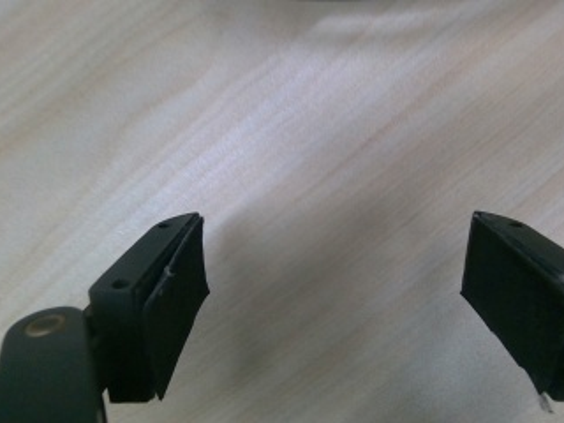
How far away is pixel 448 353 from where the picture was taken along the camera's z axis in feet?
0.407

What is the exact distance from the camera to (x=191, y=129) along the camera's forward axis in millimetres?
123

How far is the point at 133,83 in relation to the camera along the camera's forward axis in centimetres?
12.3

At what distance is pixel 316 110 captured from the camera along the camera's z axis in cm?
12.3

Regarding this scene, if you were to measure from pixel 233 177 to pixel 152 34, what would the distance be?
0.052 meters

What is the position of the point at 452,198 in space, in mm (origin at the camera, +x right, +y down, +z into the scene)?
(56, -4, 123)

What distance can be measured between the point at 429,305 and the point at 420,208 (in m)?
0.032

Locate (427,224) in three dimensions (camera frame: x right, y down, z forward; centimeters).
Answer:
(4.8, 0.4, 12.3)

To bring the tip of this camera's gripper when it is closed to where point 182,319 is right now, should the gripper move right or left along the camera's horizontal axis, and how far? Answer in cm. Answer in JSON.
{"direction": "left", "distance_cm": 3.6}

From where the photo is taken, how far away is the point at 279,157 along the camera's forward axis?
123mm

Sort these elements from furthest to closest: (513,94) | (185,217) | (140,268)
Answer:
(513,94) > (185,217) > (140,268)

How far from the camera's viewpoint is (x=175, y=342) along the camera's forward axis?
0.081m

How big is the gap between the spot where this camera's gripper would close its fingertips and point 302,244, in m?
0.014

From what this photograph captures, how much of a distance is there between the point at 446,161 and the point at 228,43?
8.0 centimetres

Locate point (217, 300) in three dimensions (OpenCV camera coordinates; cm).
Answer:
(-2.1, 2.9, 12.4)

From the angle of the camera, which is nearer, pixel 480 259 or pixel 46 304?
pixel 480 259

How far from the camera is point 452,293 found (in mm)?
124

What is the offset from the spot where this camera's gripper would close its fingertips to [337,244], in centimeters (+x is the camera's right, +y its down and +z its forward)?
(0.4, 0.3, 1.1)

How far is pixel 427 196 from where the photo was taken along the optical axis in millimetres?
123

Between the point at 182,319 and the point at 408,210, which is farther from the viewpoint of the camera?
the point at 408,210

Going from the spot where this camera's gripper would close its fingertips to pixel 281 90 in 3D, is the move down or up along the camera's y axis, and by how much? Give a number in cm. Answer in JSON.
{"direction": "up", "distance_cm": 4.6}

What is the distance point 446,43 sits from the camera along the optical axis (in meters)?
0.122

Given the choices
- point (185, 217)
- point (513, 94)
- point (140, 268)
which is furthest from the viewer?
point (513, 94)

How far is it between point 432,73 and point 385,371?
0.099 metres
